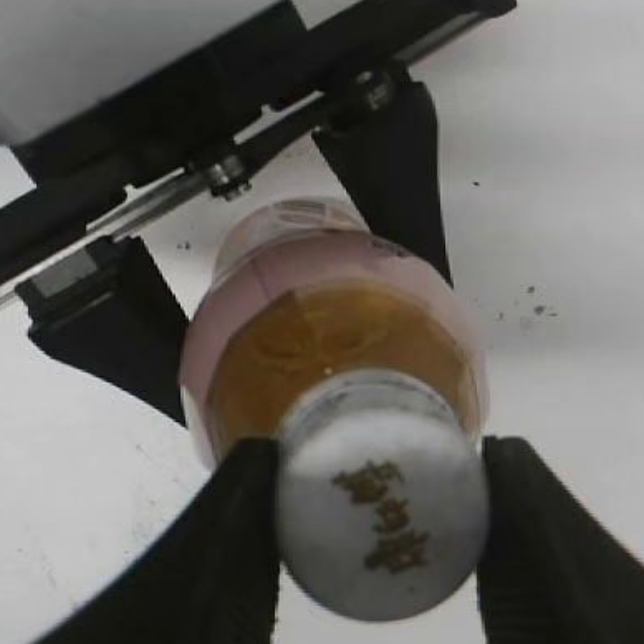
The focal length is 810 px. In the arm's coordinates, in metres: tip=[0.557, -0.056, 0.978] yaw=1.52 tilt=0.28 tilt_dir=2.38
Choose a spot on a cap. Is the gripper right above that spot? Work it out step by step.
Cap: pixel (383, 514)
Going straight down, the gripper lands at: (383, 502)
Offset right in the picture ≈ -0.004 m
Offset up in the picture ≈ 0.008 m
Picture right, in the arm's axes = (cos(yaw), sin(yaw)) = (cos(1.52), sin(1.52)) = (0.051, 0.999)
Picture up, in the arm's axes = (-sin(yaw), cos(yaw)) = (-0.999, 0.051)
Move = offset right · picture right + offset up · picture up = -0.004 · (0.051, 0.999) + 0.008 · (-0.999, 0.051) = (-0.008, -0.004) m
Target = tip + move = (0.557, -0.056) + (-0.008, -0.004) = (0.549, -0.060) m
Distance to move = √((-0.008)² + (-0.004)²) = 0.009 m
Lined up (within 0.02 m)? 0.009 < 0.02, so yes
